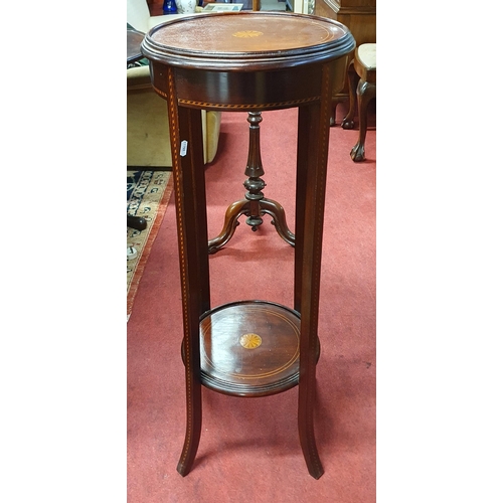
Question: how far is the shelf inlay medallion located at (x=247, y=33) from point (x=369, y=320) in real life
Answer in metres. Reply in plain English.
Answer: 0.90 m or so.

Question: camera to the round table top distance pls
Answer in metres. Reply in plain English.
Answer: Around 1.58 m.

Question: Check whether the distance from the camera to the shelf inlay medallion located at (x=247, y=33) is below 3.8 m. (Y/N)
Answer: Y.

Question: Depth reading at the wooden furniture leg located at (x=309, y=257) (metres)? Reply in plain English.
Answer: The camera is 1.65 m from the wooden furniture leg located at (x=309, y=257).

